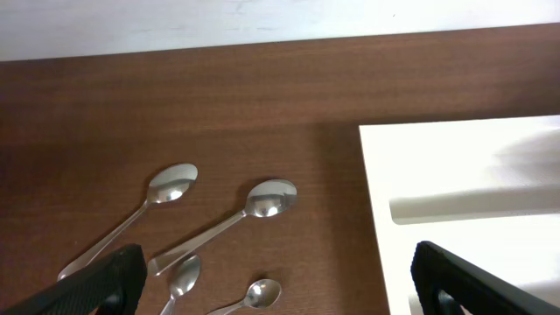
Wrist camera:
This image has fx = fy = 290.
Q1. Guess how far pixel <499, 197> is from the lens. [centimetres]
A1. 33.9 cm from the camera.

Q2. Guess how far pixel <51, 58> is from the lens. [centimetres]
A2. 43.4 cm from the camera.

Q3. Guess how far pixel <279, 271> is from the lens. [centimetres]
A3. 31.0 cm from the camera.

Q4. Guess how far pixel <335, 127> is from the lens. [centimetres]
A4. 38.2 cm from the camera.

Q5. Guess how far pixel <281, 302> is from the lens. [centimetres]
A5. 29.8 cm from the camera.

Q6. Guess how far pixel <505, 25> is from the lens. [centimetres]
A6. 45.3 cm from the camera.

